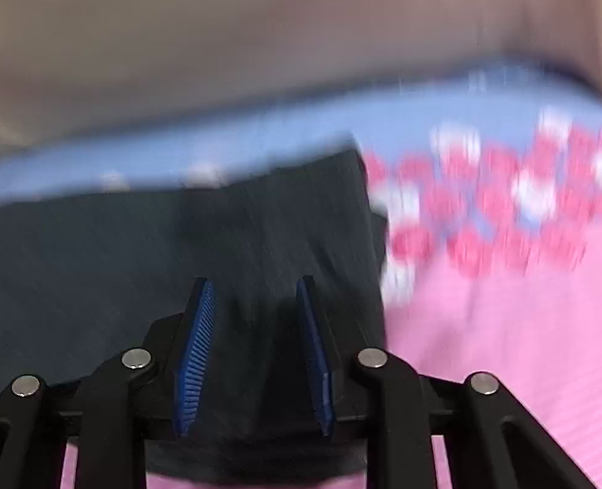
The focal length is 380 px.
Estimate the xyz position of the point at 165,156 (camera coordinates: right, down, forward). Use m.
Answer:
(-0.113, -0.073, 0.296)

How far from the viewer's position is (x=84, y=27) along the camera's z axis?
224 millimetres

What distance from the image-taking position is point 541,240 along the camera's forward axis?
193 mm

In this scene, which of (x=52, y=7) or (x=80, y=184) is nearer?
(x=52, y=7)

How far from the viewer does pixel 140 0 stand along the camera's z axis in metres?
0.212

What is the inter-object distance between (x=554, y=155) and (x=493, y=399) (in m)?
0.241

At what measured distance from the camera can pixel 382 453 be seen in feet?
0.190

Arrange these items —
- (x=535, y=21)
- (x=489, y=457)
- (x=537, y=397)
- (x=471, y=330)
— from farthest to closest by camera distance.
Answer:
(x=535, y=21), (x=471, y=330), (x=537, y=397), (x=489, y=457)

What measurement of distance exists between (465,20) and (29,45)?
0.389 metres

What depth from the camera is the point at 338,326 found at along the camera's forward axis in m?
0.095

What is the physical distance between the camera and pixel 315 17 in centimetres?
25.1

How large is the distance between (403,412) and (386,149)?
222 millimetres

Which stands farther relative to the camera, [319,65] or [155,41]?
[319,65]

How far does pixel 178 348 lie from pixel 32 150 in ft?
1.399

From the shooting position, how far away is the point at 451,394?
79 millimetres

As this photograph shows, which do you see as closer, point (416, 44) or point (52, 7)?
point (52, 7)

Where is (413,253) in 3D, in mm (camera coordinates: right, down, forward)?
(62, 6, 202)

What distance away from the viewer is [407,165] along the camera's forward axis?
0.809 feet

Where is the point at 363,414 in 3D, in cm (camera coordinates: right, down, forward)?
(1.3, 3.5, 7.1)

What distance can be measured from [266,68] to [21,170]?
29.8cm

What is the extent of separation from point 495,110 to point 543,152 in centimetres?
5.9

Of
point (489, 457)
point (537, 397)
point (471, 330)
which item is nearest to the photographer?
point (489, 457)

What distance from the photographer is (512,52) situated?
1.001 ft
